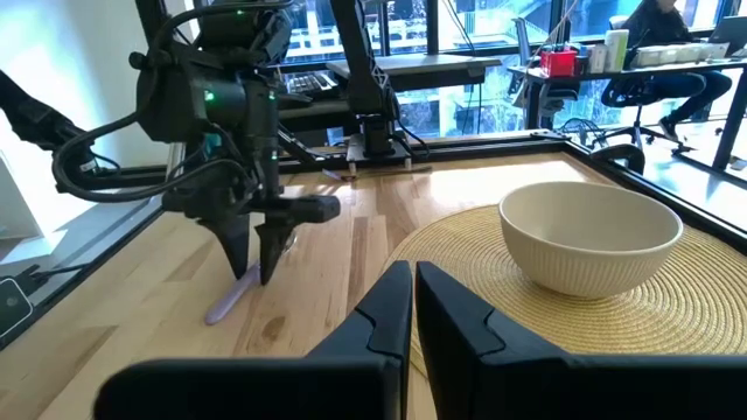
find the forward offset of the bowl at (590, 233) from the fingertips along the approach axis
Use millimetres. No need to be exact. 267mm
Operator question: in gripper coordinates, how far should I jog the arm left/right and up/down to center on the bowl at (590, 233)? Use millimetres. right 210mm, down 106mm
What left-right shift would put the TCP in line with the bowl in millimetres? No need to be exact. right 210mm
